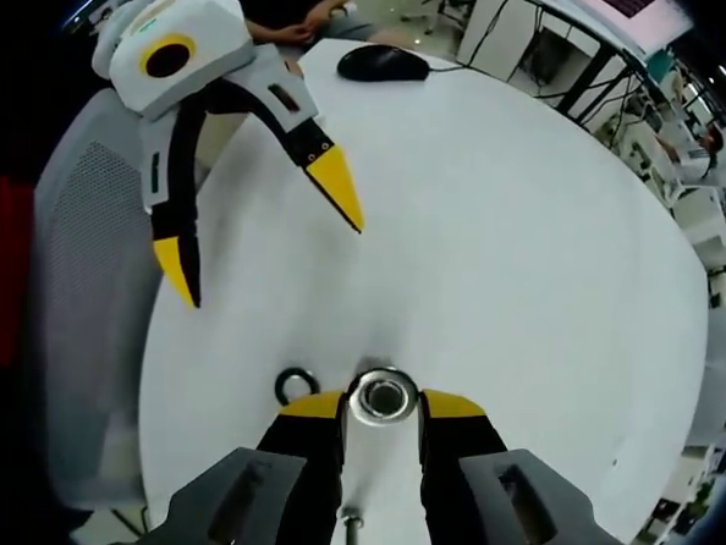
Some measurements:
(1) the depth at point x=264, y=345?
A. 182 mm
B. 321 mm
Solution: A.
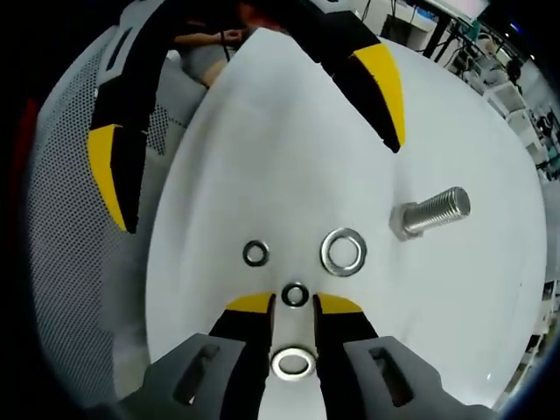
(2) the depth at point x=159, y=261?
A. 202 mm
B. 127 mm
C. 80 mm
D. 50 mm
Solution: B.
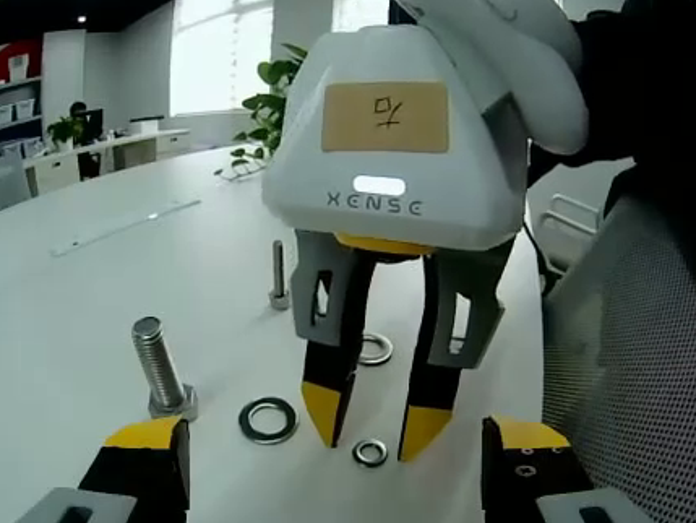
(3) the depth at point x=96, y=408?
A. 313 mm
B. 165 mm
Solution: B.
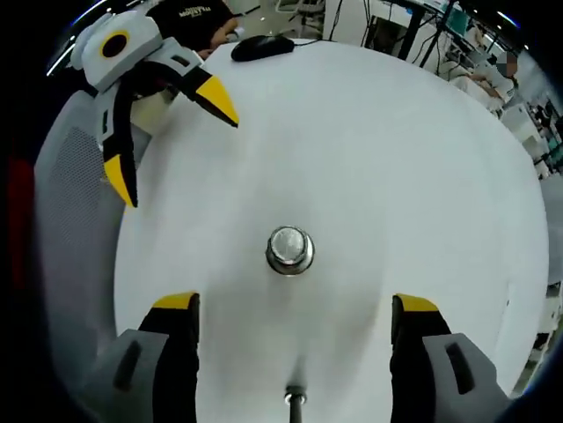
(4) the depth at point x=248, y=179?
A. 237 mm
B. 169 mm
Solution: B.
